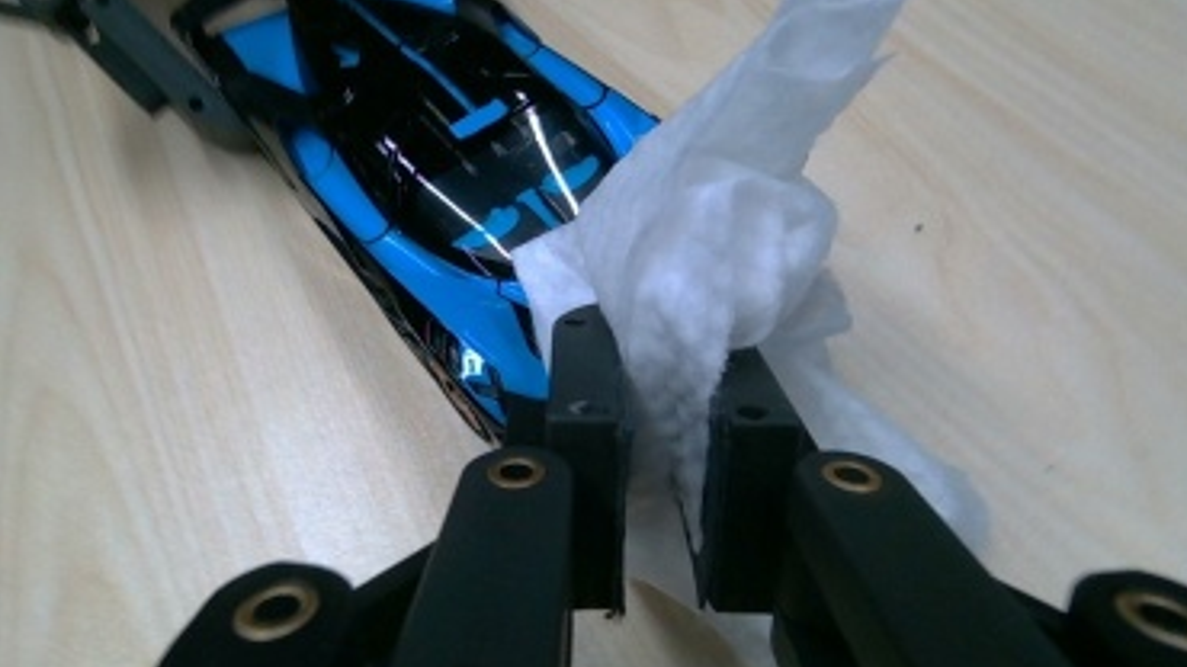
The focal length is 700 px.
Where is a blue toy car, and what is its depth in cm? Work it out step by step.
Position in the image: (444, 139)
Edge pixels: (328, 232), (563, 58)
Apparent span = sqrt((563 - 328)^2 + (232 - 58)^2) = 292 px
True span: about 6.3 cm
Depth = focal length * true span / apparent span = 700 * 6.3 / 292 = 15.1 cm
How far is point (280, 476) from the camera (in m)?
0.13
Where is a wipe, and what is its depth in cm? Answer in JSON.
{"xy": [691, 248], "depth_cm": 8.1}
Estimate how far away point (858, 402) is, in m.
0.10
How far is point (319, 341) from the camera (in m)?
0.15
